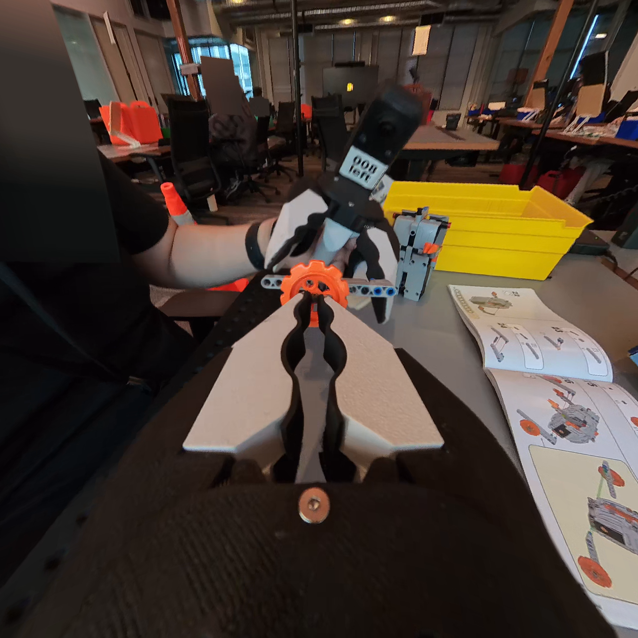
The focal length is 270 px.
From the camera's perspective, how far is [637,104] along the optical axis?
3.235m

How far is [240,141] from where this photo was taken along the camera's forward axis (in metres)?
2.795

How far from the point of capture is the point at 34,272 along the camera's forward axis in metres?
0.209

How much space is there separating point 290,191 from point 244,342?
164 millimetres

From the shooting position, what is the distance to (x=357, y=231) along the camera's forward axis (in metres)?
0.255

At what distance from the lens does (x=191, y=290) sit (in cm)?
60.5

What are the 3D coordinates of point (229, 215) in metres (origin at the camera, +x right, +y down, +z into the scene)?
(-0.985, -1.134, 2.943)

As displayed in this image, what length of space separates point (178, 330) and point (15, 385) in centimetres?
17.9

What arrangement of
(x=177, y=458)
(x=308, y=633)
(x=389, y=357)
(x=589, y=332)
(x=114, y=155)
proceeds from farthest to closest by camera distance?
(x=114, y=155)
(x=589, y=332)
(x=389, y=357)
(x=177, y=458)
(x=308, y=633)

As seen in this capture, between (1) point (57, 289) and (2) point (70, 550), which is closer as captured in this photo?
(2) point (70, 550)

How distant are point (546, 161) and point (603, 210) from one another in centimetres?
101.4

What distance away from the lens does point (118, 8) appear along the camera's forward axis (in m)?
4.968

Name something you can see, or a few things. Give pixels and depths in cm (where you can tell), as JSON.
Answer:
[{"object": "orange toothed wheel", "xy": [312, 286]}, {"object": "grey brick assembly", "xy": [417, 255]}, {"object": "open instruction booklet", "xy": [552, 379], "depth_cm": 27.5}, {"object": "yellow bin", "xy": [483, 234], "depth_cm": 41.5}]

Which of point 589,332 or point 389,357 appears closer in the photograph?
point 389,357

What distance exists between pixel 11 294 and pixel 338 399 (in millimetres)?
258

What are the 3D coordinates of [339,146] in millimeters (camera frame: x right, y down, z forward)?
(144, -1197, 1852)

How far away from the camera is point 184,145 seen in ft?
6.641

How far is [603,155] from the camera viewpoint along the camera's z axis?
2.197 metres
